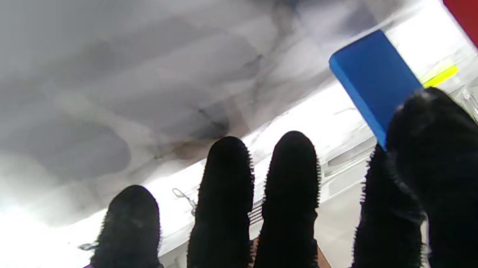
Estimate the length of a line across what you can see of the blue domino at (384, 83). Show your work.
Physical span: about 2.2 cm
Opposite edges: (353, 104), (409, 68)
Span in pixels = sqrt((409 - 353)^2 + (104 - 68)^2) = 67 px
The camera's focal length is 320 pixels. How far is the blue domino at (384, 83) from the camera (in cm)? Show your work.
Distance from the camera = focal length * physical span / span in pixels = 320 * 2.2 / 67 = 10.5 cm
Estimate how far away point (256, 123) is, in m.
0.13
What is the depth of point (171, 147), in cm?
10.3
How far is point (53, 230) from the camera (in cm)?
11.5
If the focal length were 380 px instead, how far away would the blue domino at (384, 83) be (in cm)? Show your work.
Distance from the camera = focal length * physical span / span in pixels = 380 * 2.2 / 67 = 12.5 cm
